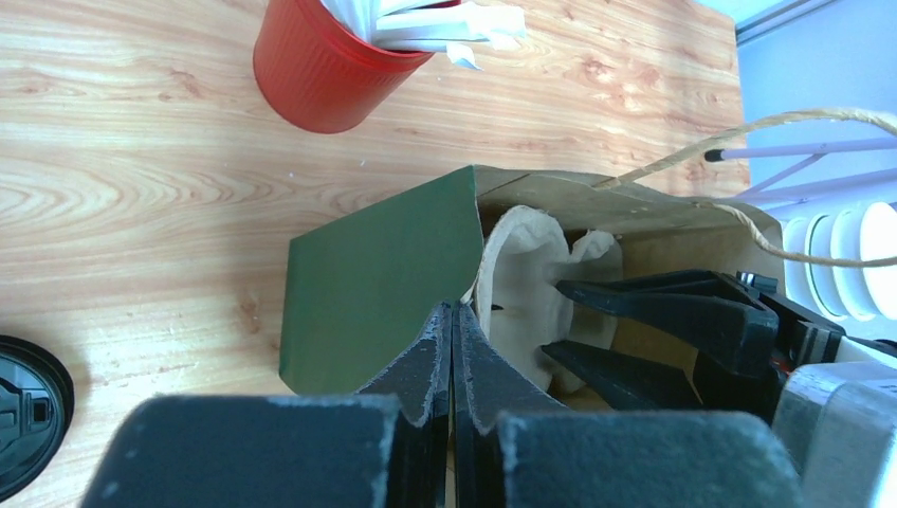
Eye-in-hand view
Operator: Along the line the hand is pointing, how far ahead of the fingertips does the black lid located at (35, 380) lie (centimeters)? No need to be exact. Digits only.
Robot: 3
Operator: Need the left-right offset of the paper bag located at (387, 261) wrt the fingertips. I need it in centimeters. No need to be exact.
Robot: left by 3
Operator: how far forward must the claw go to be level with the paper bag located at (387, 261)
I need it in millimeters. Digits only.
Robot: 53
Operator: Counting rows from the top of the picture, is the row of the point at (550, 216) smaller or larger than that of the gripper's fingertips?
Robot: smaller
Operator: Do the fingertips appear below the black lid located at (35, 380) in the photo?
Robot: no
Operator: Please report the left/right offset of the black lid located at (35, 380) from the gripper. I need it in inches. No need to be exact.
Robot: left by 9
